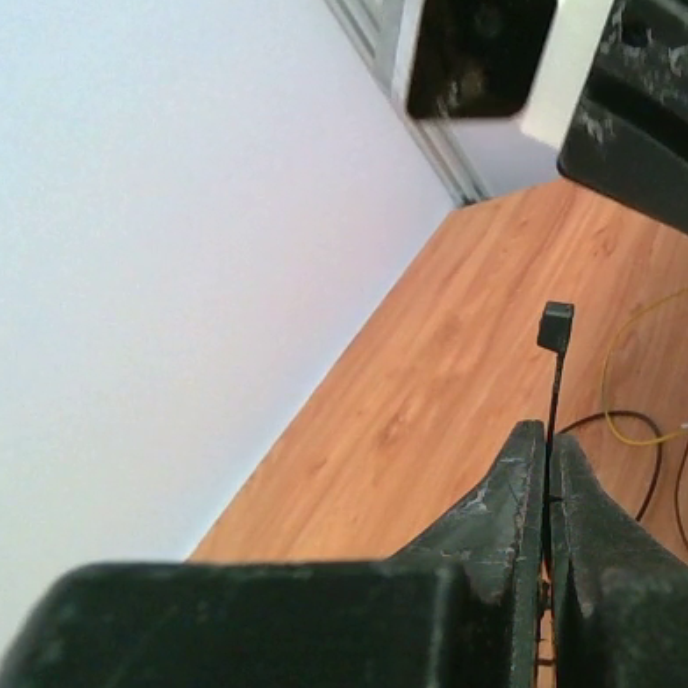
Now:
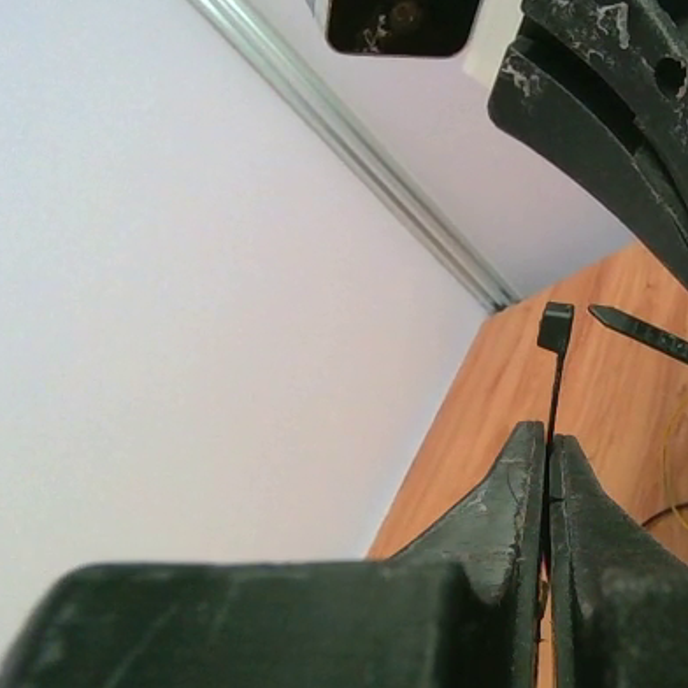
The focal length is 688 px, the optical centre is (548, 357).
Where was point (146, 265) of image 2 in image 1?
[104, 74]
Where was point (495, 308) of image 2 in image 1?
[464, 201]
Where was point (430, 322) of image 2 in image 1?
[397, 201]
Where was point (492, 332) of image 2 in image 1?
[456, 224]
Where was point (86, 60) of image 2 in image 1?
out of view
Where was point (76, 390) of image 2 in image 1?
[10, 190]
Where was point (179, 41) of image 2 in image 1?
out of view
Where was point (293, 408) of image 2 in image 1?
[242, 257]
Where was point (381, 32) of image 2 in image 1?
moved
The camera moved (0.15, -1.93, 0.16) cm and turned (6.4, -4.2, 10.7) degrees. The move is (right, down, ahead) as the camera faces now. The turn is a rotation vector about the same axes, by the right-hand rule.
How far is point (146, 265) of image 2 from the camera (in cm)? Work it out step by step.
Match in image 1: (104, 74)
Lens distortion: too large to triangulate
Depth ≈ 59.8 cm
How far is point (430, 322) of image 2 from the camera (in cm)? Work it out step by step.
Match in image 1: (397, 201)
Lens distortion: small
Corrected for the turn = (397, 201) rotated by (-6.4, 4.2, -10.7) degrees = (433, 306)
Parallax in y = 306 - 322 = -16 px
Pixels from centre = 306 - 357 = -51 px
Depth = (focal length × move down - pixels from centre × move ahead) / parallax = (688 × (-1.93) - (-51) × 0.16) / (-16) = (-1327.84 - (-8.16)) / (-16) = -1319.68 / (-16) = 82.5 cm
